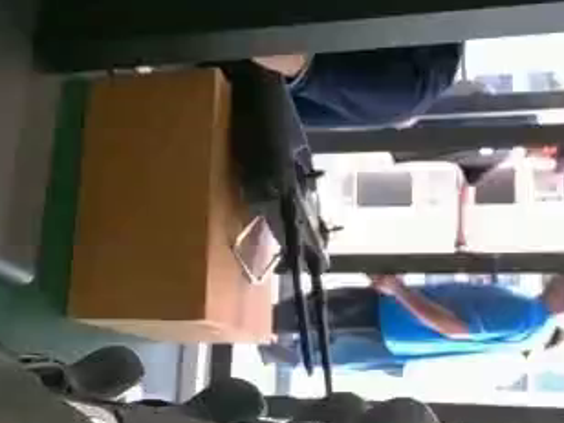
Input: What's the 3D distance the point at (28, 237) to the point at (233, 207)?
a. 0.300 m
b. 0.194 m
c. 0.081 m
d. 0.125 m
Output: b.
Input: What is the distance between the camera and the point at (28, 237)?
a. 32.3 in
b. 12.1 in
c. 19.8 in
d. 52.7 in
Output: c.
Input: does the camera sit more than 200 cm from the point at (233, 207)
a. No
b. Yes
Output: a.
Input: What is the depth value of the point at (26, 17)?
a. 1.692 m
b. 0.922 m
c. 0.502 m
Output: c.
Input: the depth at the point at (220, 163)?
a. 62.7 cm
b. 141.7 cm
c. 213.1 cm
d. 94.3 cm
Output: a.
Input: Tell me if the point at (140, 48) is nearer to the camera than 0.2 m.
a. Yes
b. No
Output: b.
